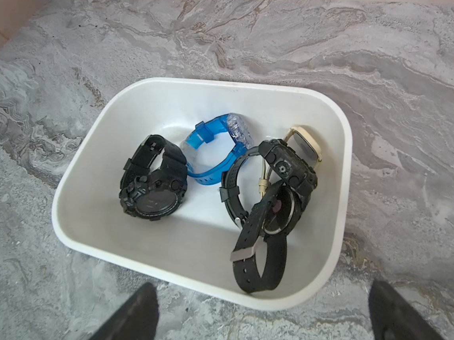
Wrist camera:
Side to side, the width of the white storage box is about 16.5 cm.
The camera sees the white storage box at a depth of 25.3 cm.
